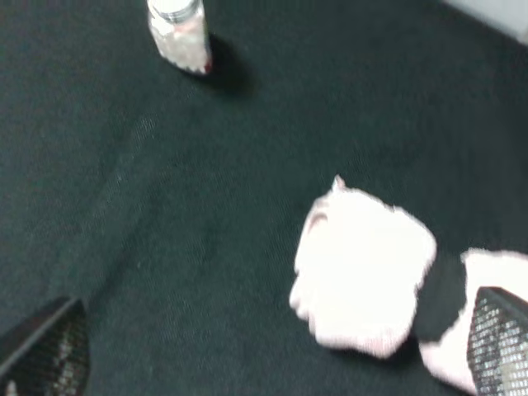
Sighting down the gripper, is the rolled pink towel at column 362, row 273 within 4.9 cm of that line?
no

Along the approach direction, how far is the rolled pink towel at column 362, row 273 past the fingertips?
Something like 15.7 cm.

